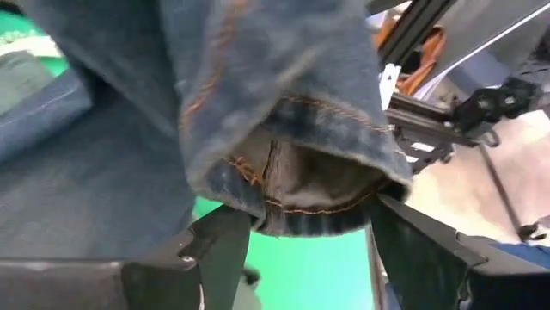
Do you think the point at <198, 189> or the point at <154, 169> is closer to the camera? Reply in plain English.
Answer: The point at <198, 189> is closer to the camera.
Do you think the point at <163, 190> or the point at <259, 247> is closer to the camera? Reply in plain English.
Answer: The point at <163, 190> is closer to the camera.
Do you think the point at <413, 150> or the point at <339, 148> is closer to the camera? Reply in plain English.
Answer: The point at <339, 148> is closer to the camera.
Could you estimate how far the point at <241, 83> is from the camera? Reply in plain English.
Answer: 7.9 cm, roughly.
